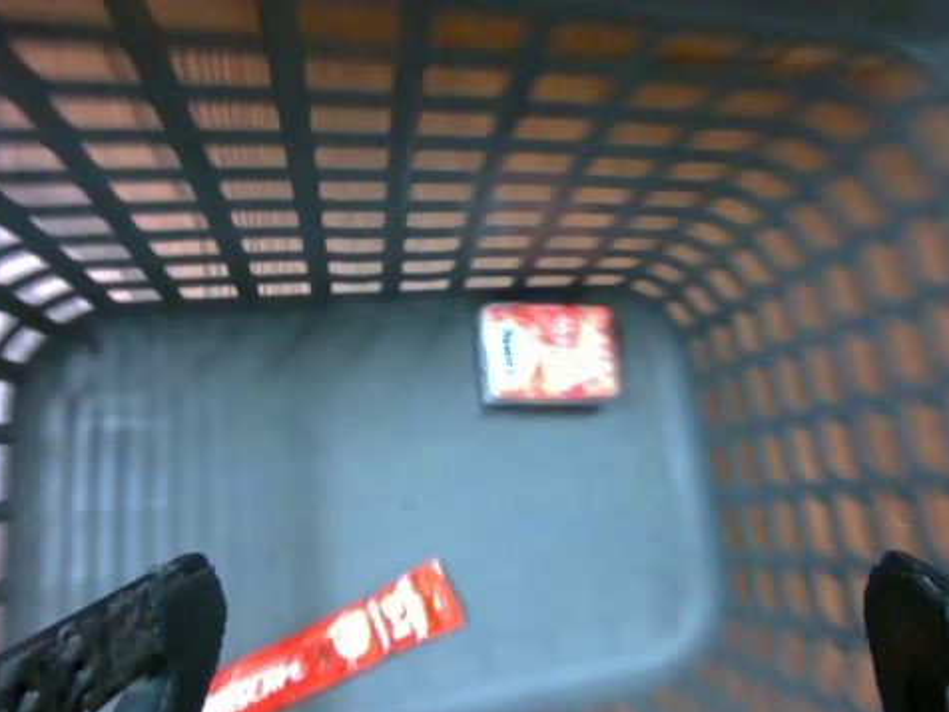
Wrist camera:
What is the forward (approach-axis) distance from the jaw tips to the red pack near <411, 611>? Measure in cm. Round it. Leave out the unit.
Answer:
17
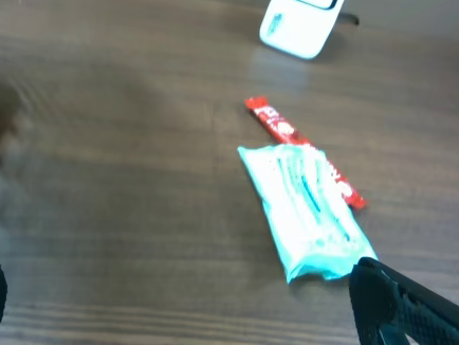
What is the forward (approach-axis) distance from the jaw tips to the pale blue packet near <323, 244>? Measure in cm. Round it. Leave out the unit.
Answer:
12
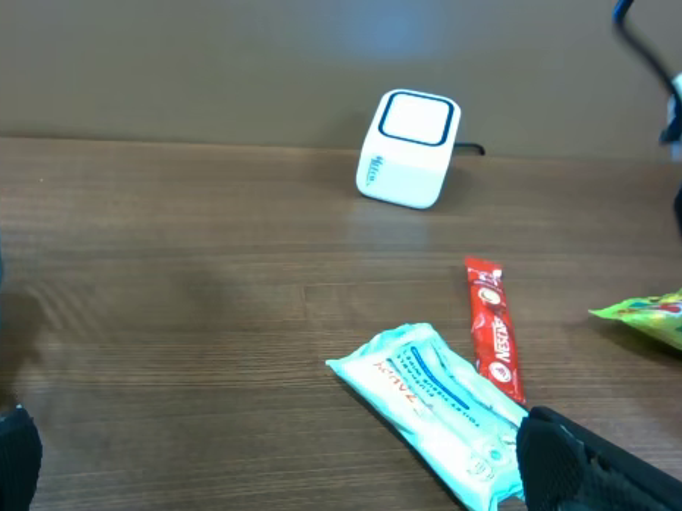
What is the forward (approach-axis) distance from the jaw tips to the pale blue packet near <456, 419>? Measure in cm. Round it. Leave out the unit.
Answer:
13
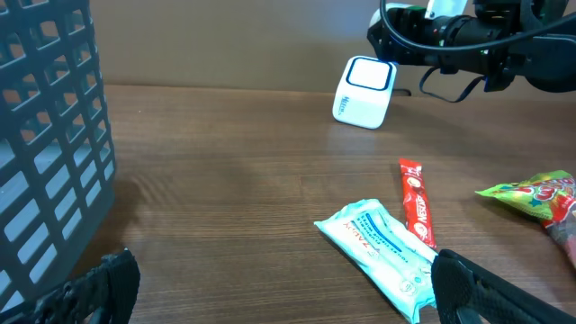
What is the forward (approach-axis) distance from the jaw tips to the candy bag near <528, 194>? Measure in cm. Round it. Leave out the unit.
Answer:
22
